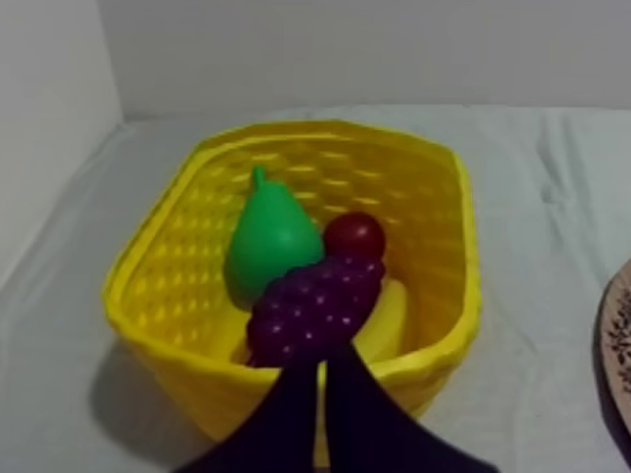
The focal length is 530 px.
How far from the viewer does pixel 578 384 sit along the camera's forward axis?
0.30 metres

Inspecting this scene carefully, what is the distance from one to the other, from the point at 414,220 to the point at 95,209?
326 mm

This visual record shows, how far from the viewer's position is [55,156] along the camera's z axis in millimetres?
518

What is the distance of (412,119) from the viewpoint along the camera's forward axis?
597mm

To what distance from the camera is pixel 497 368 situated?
322 mm

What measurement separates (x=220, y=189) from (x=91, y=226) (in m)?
0.19

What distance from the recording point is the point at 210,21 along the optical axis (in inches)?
23.10

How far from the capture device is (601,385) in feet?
0.97

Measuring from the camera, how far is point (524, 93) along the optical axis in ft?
1.95

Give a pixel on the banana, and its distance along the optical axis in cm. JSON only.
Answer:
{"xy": [393, 320], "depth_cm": 32.7}

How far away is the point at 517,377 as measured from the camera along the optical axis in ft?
1.03

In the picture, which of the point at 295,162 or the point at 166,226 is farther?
the point at 295,162

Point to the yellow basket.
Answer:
(166, 336)

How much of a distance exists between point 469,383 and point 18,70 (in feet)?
1.58

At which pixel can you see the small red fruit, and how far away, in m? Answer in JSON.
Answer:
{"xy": [353, 233], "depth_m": 0.376}

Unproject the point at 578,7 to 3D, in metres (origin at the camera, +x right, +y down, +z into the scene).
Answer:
(0.305, -0.266, 0.520)

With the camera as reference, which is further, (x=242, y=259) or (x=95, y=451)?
(x=242, y=259)

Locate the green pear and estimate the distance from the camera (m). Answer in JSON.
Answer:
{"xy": [270, 244], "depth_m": 0.354}

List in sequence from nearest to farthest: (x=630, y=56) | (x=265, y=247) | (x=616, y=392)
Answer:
(x=616, y=392)
(x=265, y=247)
(x=630, y=56)

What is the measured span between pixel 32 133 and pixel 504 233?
0.46m

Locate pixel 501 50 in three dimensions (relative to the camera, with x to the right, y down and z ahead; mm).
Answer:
(217, -218, 567)
